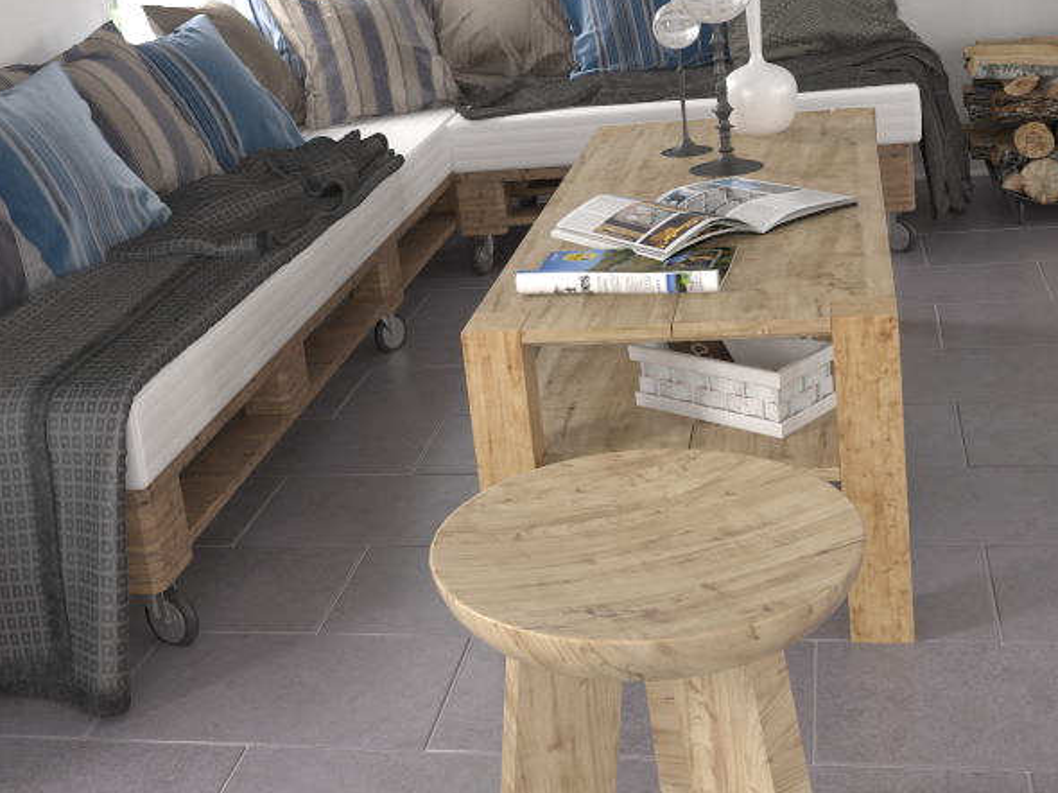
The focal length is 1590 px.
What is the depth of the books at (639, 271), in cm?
244.5
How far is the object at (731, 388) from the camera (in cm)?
244.5
